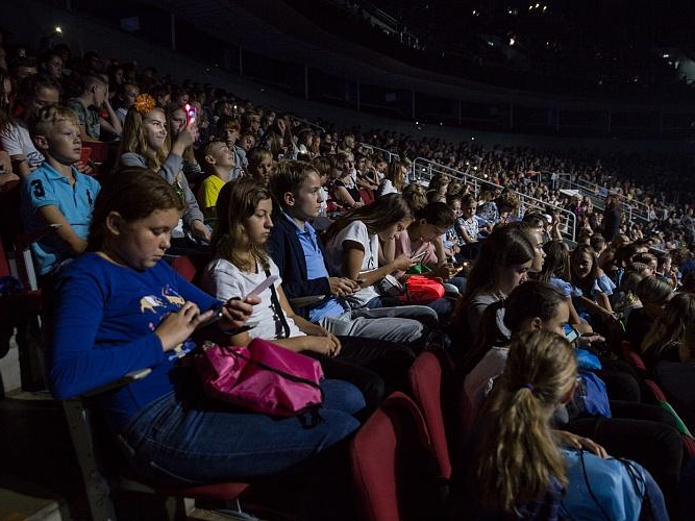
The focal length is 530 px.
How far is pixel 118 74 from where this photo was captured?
670cm

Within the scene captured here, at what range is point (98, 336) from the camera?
151 centimetres

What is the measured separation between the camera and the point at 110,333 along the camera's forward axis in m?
1.52

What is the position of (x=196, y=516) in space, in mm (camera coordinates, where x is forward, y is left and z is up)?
(1995, 575, -972)

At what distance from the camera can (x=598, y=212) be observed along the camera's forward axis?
1847 cm

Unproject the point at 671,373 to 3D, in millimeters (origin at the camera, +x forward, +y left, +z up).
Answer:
(2914, -1761, -615)

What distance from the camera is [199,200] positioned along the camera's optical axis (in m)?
3.87

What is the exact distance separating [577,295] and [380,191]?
2.98 metres

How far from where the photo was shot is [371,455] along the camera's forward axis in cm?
135

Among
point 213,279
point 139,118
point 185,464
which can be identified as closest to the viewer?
point 185,464

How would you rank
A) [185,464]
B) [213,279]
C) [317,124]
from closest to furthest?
[185,464]
[213,279]
[317,124]

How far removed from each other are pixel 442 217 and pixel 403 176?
3.46 metres

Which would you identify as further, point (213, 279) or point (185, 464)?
point (213, 279)

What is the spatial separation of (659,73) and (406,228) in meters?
30.2

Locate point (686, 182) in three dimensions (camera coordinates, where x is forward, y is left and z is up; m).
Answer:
(24.53, -15.48, 3.55)

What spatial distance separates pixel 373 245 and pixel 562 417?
180cm

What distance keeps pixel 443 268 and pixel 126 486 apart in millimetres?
2899

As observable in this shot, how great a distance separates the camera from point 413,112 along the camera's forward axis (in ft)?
73.8

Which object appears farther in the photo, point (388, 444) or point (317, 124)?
point (317, 124)

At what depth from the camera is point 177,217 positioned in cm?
165

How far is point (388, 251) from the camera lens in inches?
151

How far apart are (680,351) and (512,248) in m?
1.22

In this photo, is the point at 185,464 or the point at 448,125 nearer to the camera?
the point at 185,464
